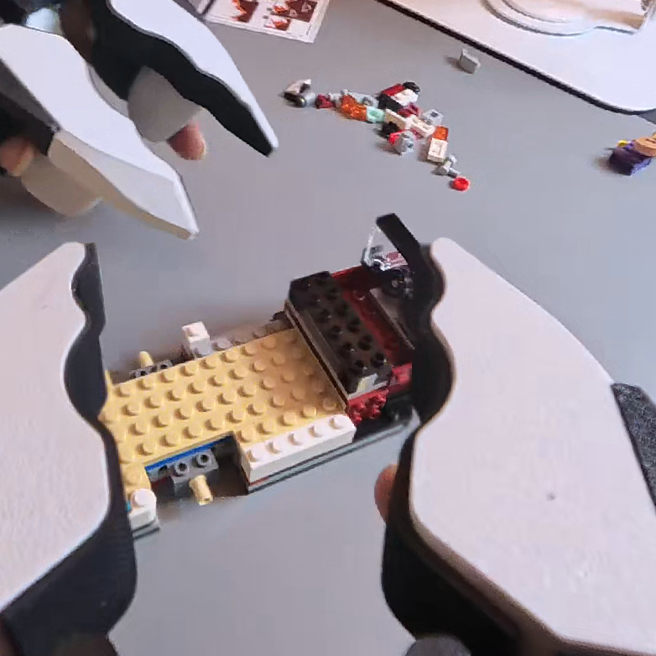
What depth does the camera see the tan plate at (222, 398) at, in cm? Somewhere near 23.9 cm.
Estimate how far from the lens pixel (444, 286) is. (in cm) The depth is 11.3 cm.
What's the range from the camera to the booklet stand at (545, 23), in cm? Estimated at 48.3 cm.
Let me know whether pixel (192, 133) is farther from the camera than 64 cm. no
